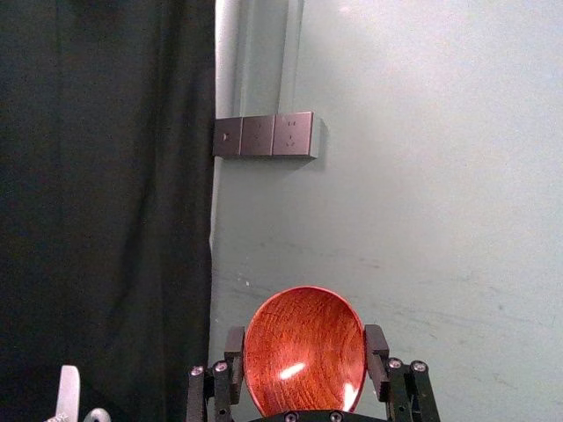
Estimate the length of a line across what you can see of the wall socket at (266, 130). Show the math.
Physical size ≈ 8.4 cm
Edge pixels: (266, 116), (266, 156)
Apparent size = 156 − 116 = 40 px
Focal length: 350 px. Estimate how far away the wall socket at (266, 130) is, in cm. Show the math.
Distance = focal length × physical size ÷ apparent size = 350 × 8.4 ÷ 40 = 73.5 cm
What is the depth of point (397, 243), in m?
0.630
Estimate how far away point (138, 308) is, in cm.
80.4
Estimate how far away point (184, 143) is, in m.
0.809
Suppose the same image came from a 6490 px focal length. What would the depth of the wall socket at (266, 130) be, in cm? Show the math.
Distance = focal length × physical size ÷ apparent size = 6490 × 8.4 ÷ 40 = 1362.9 cm
